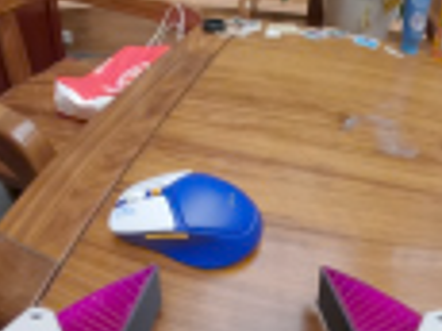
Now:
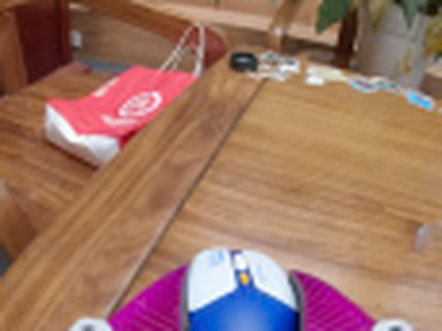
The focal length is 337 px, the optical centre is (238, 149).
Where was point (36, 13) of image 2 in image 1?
[31, 14]
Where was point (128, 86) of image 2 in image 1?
[122, 62]
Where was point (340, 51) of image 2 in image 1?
[310, 20]
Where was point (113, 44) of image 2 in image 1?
[101, 38]
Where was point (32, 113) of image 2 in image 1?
[40, 96]
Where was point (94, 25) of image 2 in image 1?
[83, 21]
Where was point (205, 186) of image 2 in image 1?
[185, 101]
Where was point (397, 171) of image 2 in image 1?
[334, 86]
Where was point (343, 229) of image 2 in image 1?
[285, 118]
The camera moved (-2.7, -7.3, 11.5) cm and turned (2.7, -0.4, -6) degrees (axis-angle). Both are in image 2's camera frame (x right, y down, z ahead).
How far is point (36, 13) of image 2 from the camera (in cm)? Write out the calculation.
Same point in image 1: (31, 14)
Lens distortion: too large to triangulate
Estimated depth ≈ 121.1 cm
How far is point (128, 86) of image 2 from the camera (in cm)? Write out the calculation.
Same point in image 1: (122, 62)
Lens distortion: too large to triangulate
Estimated depth ≈ 68.1 cm
